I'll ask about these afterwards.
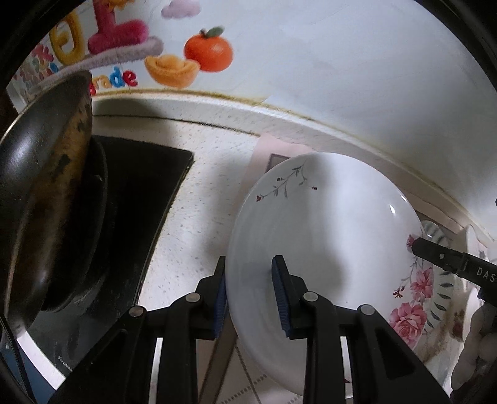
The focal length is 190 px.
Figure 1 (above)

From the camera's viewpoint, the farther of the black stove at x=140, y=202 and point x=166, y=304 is the black stove at x=140, y=202.
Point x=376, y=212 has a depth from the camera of 14.5 cm.
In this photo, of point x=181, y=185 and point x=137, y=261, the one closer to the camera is point x=137, y=261.
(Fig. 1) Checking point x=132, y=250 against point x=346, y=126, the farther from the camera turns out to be point x=346, y=126.
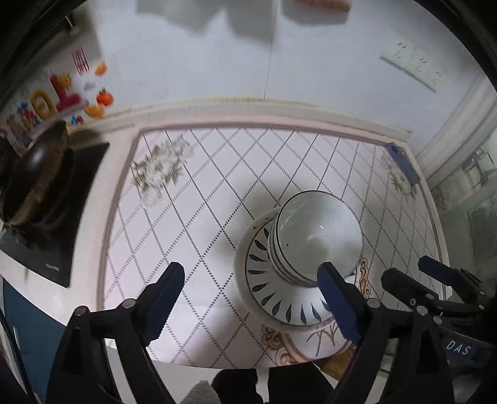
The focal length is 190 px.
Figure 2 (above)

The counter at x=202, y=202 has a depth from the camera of 34.5 cm.
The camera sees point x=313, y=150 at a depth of 41.9 cm.
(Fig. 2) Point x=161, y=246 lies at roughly 30.5 cm from the camera.
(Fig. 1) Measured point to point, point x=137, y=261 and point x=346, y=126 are 30.1 cm apart.
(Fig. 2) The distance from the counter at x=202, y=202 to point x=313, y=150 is 28.3 cm.
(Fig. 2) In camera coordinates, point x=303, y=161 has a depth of 40.1 cm.
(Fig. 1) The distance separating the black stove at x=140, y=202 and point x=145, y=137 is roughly 10.8 cm.
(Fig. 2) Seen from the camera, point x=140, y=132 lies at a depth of 41.7 cm.
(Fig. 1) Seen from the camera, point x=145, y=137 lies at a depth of 23.7 cm.
